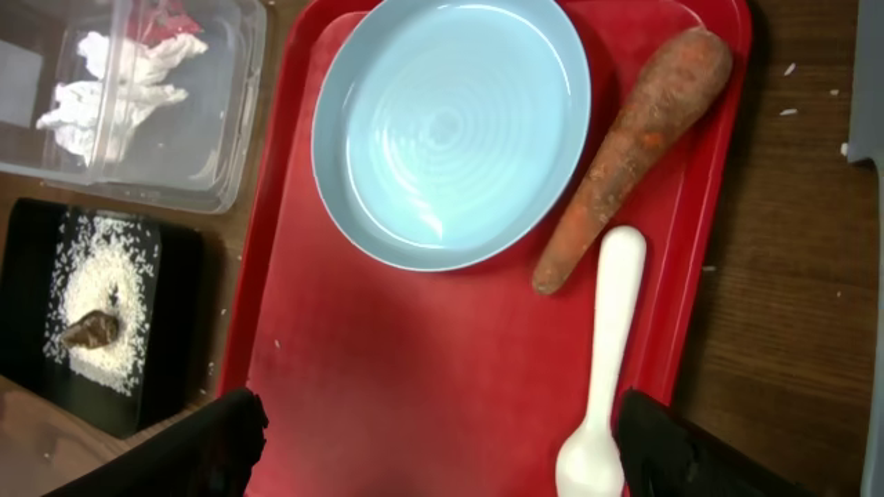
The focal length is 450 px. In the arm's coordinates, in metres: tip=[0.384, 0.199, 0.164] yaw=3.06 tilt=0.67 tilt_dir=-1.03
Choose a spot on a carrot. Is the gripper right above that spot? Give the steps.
Carrot: at (636, 152)
Spot straight below the gripper: (565, 338)
Offset right in the picture ≈ 0.040 m
Offset up in the picture ≈ 0.091 m
Picture right, in the arm's axes = (cos(yaw), sin(yaw)) = (cos(3.06), sin(3.06)) = (-0.997, 0.082)
Picture up, in the arm's axes = (-sin(yaw), cos(yaw)) = (-0.082, -0.997)
Move = offset right · picture right + offset up · picture up = 0.040 · (-0.997, 0.082) + 0.091 · (-0.082, -0.997) = (-0.047, -0.087) m
Target = tip + move = (0.384, 0.199) + (-0.047, -0.087) = (0.337, 0.112) m
Length of the move = √((-0.047)² + (-0.087)²) = 0.099 m
Lined up (within 0.02 m)? 0.099 ≥ 0.02, so no
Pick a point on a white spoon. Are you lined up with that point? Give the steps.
White spoon: at (605, 361)
Spot straight below the gripper: (565, 338)
Offset right in the picture ≈ 0.021 m
Offset up in the picture ≈ -0.010 m
Picture right, in the arm's axes = (cos(yaw), sin(yaw)) = (cos(3.06), sin(3.06)) = (-0.997, 0.082)
Picture up, in the arm's axes = (-sin(yaw), cos(yaw)) = (-0.082, -0.997)
Move = offset right · picture right + offset up · picture up = 0.021 · (-0.997, 0.082) + (-0.010) · (-0.082, -0.997) = (-0.020, 0.012) m
Target = tip + move = (0.384, 0.199) + (-0.020, 0.012) = (0.364, 0.211) m
Length of the move = √((-0.020)² + 0.012²) = 0.023 m
Lined up (within 0.02 m)? 0.023 ≥ 0.02, so no
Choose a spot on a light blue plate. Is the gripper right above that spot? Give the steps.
Light blue plate: at (452, 131)
Spot straight below the gripper: (565, 338)
Offset right in the picture ≈ -0.066 m
Offset up in the picture ≈ 0.126 m
Picture right, in the arm's axes = (cos(yaw), sin(yaw)) = (cos(3.06), sin(3.06)) = (-0.997, 0.082)
Picture up, in the arm's axes = (-sin(yaw), cos(yaw)) = (-0.082, -0.997)
Move = offset right · picture right + offset up · picture up = -0.066 · (-0.997, 0.082) + 0.126 · (-0.082, -0.997) = (0.055, -0.131) m
Target = tip + move = (0.384, 0.199) + (0.055, -0.131) = (0.439, 0.068) m
Length of the move = √(0.055² + (-0.131)²) = 0.142 m
Lined up (within 0.02 m)? 0.142 ≥ 0.02, so no
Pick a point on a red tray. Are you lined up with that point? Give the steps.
Red tray: at (346, 373)
Spot straight below the gripper: (565, 338)
Offset right in the picture ≈ -0.151 m
Offset up in the picture ≈ -0.032 m
Picture right, in the arm's axes = (cos(yaw), sin(yaw)) = (cos(3.06), sin(3.06)) = (-0.997, 0.082)
Picture up, in the arm's axes = (-sin(yaw), cos(yaw)) = (-0.082, -0.997)
Move = offset right · picture right + offset up · picture up = -0.151 · (-0.997, 0.082) + (-0.032) · (-0.082, -0.997) = (0.153, 0.020) m
Target = tip + move = (0.384, 0.199) + (0.153, 0.020) = (0.537, 0.219) m
Length of the move = √(0.153² + 0.020²) = 0.154 m
Lined up (within 0.02 m)? 0.154 ≥ 0.02, so no
